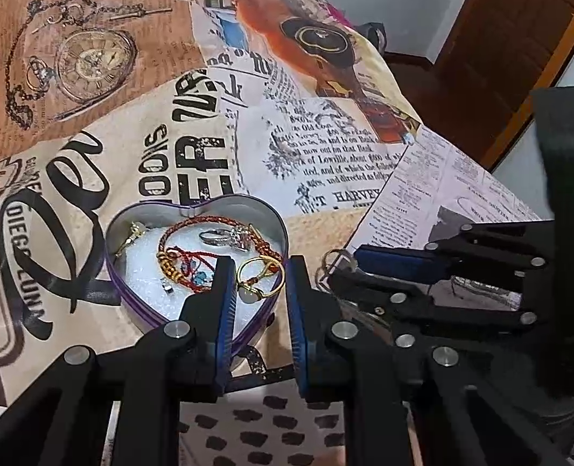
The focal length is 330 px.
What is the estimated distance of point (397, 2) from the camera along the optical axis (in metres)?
1.456

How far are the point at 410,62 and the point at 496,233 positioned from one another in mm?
2163

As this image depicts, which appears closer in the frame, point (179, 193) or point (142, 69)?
point (179, 193)

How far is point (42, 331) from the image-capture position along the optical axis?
157 mm

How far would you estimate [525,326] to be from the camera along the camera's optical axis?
9.7cm

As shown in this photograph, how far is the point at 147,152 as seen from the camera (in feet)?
0.766

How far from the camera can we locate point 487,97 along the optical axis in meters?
1.553

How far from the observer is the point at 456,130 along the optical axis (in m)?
1.586

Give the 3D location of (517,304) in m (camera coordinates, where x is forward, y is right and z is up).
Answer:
(0.204, 0.175, -0.061)

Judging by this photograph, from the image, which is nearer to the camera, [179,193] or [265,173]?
[179,193]

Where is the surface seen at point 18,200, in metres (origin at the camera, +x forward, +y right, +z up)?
(0.174, -0.186, 0.015)

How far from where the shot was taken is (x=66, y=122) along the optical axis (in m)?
0.336

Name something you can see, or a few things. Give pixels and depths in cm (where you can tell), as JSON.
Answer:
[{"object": "red cord bracelet", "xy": [187, 249]}, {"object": "purple heart-shaped tin", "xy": [133, 230], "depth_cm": 17.7}, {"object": "gold ring", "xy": [259, 281]}, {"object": "silver ring", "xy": [222, 237]}, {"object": "newspaper-print cloth", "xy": [316, 139], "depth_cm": 28.8}]

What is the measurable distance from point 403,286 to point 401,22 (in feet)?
6.629

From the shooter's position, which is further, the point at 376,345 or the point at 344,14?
the point at 344,14

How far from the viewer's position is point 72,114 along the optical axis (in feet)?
1.126

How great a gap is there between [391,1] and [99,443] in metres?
2.011

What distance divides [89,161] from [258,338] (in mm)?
193
